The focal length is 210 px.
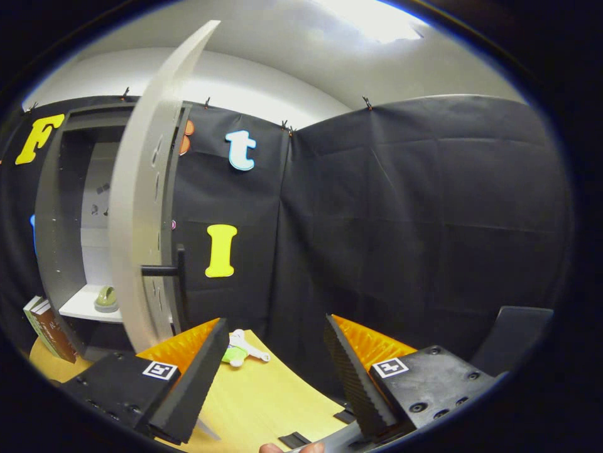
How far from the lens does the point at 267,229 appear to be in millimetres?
1182

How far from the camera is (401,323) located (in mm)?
645

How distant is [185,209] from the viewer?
87.1cm

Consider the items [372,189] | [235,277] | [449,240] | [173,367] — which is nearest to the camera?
[173,367]

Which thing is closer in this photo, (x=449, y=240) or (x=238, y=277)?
(x=449, y=240)

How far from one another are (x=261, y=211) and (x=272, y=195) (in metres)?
0.129

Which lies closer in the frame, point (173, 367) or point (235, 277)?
point (173, 367)

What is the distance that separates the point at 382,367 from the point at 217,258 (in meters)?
1.057

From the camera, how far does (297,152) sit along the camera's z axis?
3.866ft

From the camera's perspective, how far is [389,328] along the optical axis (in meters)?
0.676

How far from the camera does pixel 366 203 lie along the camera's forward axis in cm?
81.6

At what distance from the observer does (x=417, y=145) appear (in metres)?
0.641

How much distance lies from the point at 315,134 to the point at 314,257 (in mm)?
770

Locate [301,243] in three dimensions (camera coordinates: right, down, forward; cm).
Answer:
(-0.1, 10.5, 109.2)

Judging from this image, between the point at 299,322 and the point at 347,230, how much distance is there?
652 mm

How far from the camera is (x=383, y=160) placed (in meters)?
0.754

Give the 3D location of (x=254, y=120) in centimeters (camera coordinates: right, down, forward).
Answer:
(-26.0, -72.4, 104.8)

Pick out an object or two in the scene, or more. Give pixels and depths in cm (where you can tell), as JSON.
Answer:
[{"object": "booth wall", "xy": [405, 220], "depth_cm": 68.9}, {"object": "cabinet", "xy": [59, 239]}, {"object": "dark bar handle", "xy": [163, 270]}, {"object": "pale shelf", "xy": [81, 305]}]
